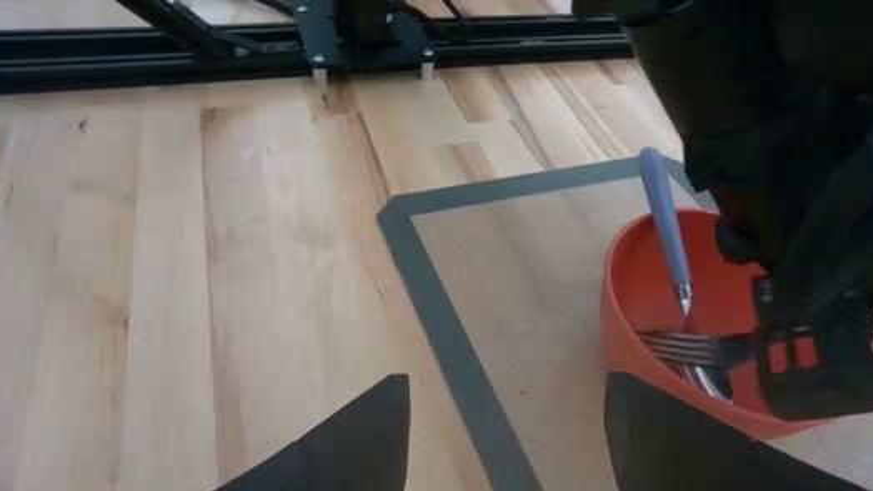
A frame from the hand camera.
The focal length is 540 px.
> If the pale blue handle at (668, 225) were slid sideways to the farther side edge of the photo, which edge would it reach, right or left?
left
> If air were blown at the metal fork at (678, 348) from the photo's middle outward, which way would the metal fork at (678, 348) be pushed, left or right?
right
